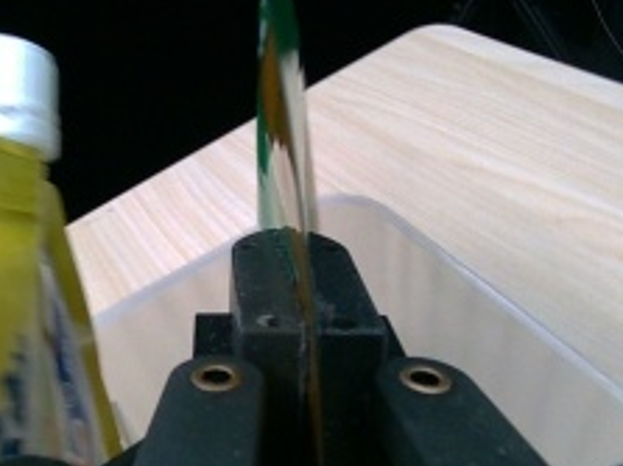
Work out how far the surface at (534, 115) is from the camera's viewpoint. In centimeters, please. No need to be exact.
Depth: 39 cm.
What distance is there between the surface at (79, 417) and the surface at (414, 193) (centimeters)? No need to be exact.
Somewhere around 25 cm.
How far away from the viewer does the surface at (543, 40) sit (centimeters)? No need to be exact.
129 cm or so.
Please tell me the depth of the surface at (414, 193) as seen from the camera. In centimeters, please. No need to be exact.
Estimated at 36 cm.
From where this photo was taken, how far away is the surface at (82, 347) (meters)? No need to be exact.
Maybe 0.16 m.
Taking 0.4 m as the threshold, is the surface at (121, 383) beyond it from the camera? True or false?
false
